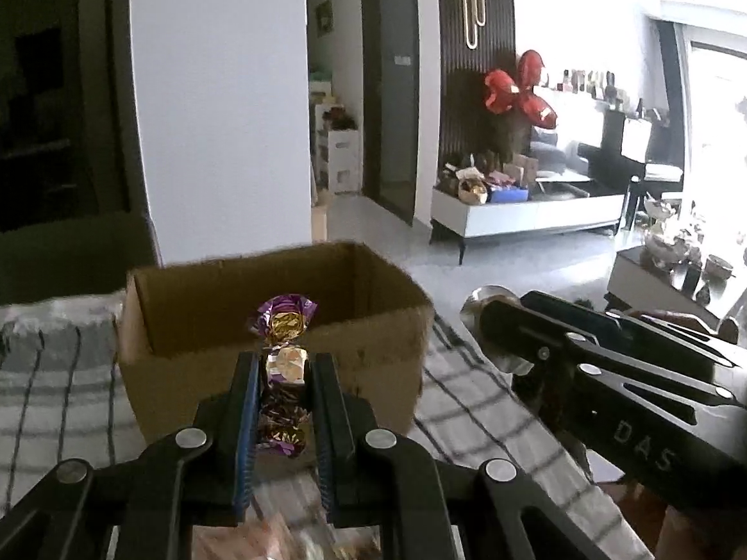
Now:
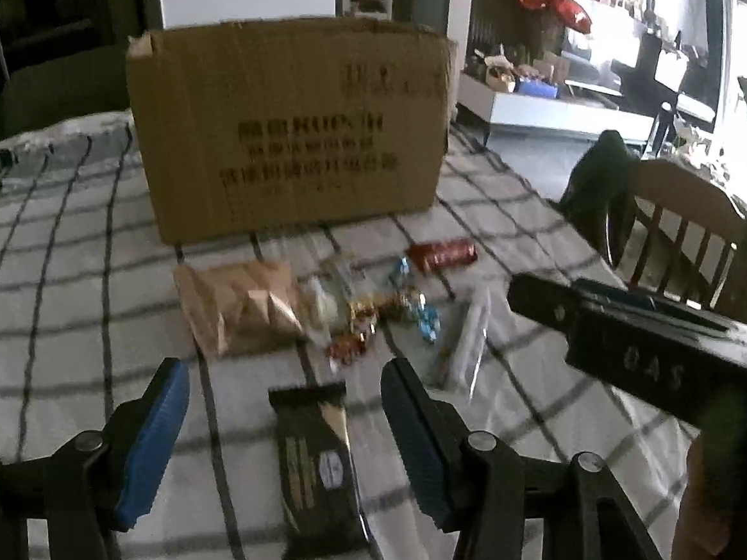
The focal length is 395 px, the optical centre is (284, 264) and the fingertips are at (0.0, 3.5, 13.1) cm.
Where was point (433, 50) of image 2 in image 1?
[409, 324]
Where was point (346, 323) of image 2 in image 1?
out of view
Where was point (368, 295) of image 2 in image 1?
[349, 541]
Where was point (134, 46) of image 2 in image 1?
[125, 333]
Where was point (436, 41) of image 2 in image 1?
[412, 313]
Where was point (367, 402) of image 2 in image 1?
out of view
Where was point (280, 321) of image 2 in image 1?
out of view
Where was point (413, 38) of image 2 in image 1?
[389, 317]
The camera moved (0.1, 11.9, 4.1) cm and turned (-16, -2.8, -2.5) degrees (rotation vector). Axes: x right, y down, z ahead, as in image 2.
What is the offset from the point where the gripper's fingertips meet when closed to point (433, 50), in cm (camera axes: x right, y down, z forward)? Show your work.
Same point in image 1: (409, 324)
Lens distortion: too large to triangulate
Depth by eye ≈ 23.0 cm
Right of the camera ≈ 10.3 cm
Down from the camera ≈ -14.8 cm
Offset = (right, down, depth) − fingertips = (10.3, -14.8, 23.0) − (0.0, 3.5, 13.1) = (10.3, -18.3, 9.9) cm
Between the fingers? no
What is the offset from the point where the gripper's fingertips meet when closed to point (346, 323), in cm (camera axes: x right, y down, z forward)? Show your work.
Same point in image 1: out of view, so can't triangulate
Depth by eye ≈ 23.0 cm
Right of the camera = (x − centre x) × depth / focal length = (346 − 284) × 23.0 / 395 = 3.6 cm
Down from the camera = (y − centre y) × depth / focal length = (323 − 264) × 23.0 / 395 = 3.4 cm
Offset = (right, down, depth) − fingertips = (3.6, 3.4, 23.0) − (0.0, 3.5, 13.1) = (3.6, -0.1, 9.9) cm
Between the fingers? no
